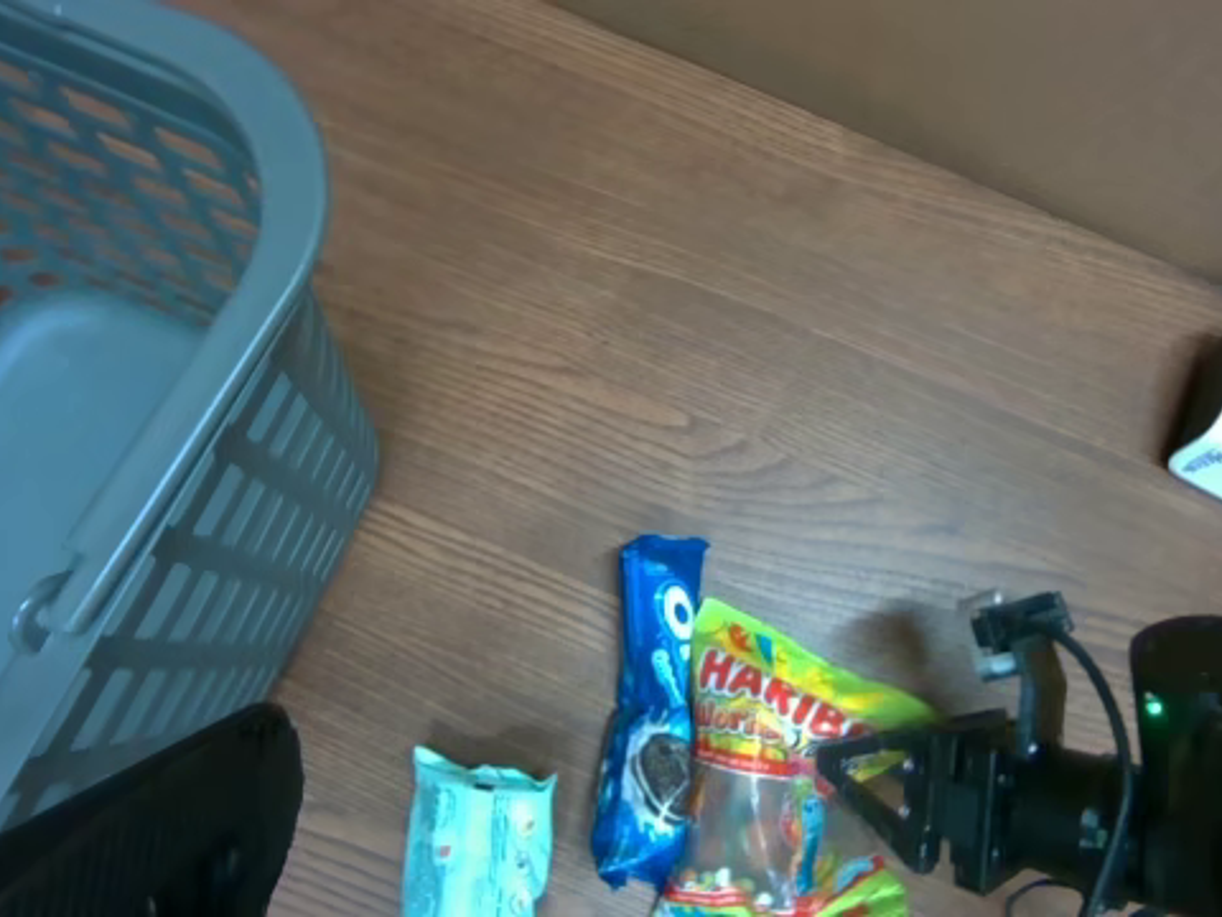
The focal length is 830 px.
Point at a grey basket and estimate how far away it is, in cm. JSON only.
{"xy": [72, 658], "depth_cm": 21.1}
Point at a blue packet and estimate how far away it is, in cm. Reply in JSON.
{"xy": [637, 839], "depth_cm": 42.6}
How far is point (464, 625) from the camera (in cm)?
48.0
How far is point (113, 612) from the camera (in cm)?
22.0
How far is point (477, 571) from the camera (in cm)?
48.9
